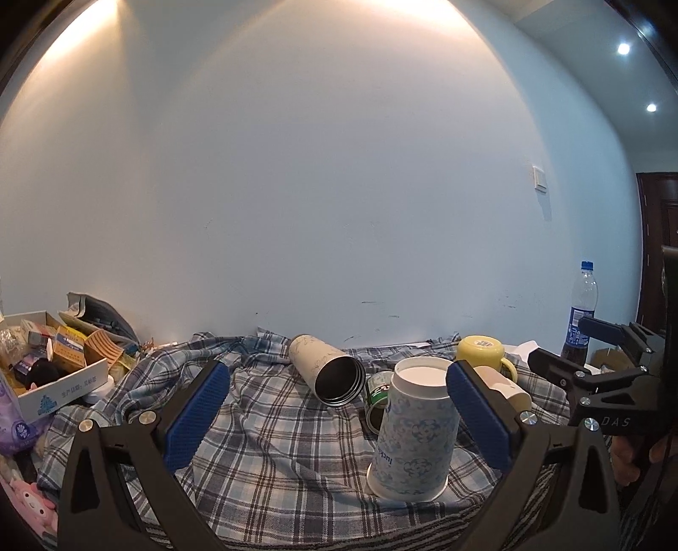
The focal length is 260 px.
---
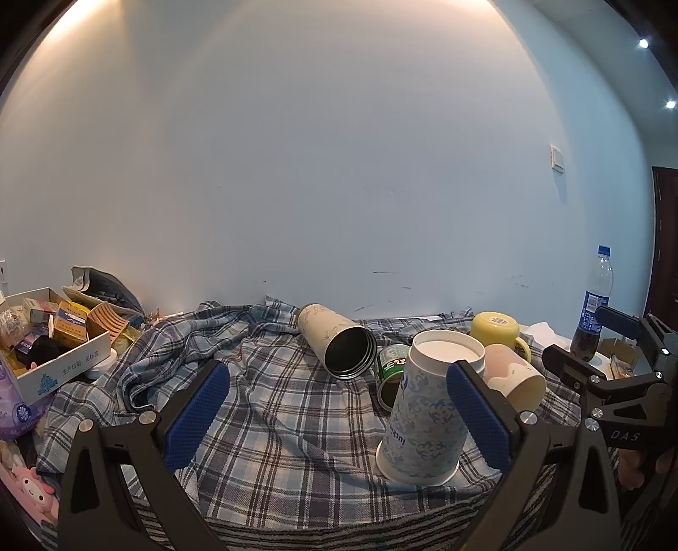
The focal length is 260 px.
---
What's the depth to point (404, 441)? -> 0.179 meters
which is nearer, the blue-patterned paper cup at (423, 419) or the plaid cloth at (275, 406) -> the blue-patterned paper cup
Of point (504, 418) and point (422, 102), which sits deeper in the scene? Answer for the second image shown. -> point (422, 102)
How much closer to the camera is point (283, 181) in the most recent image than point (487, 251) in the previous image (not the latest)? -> 0.171 meters
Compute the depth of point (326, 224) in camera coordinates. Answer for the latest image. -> 0.537 meters
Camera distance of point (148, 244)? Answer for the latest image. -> 0.467 meters
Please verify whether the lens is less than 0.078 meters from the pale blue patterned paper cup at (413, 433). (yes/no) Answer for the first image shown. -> no
